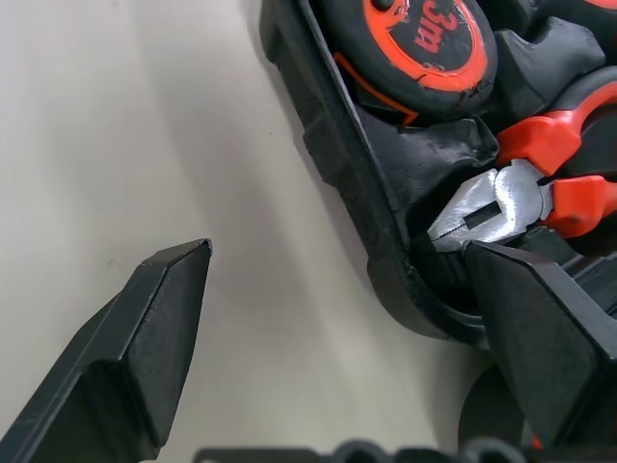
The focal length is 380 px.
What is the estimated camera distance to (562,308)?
0.07m

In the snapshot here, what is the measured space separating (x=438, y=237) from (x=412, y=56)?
0.05m

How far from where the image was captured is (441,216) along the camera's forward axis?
4.22 inches

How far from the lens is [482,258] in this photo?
0.09m

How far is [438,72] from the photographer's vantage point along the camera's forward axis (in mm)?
112

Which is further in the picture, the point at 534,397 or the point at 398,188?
the point at 398,188

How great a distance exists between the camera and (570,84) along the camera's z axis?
5.50 inches

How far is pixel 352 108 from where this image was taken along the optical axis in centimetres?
9.9

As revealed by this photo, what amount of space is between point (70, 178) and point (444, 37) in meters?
0.12

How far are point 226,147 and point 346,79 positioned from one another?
41mm

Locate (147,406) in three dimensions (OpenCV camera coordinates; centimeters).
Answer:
(-2.7, 3.0, 6.4)

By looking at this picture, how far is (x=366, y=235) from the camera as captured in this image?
0.11 metres

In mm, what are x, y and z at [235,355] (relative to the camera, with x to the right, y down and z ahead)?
(-19, 32, 100)

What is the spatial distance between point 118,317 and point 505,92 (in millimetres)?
139

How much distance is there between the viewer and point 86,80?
106 mm

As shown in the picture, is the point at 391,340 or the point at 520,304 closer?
the point at 520,304

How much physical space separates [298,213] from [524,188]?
0.235 feet

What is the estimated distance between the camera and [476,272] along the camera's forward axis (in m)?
0.10

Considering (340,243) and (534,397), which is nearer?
(534,397)

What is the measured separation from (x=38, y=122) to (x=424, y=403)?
13.9cm

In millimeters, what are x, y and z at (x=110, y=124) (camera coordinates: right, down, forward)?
(-55, -30, 105)
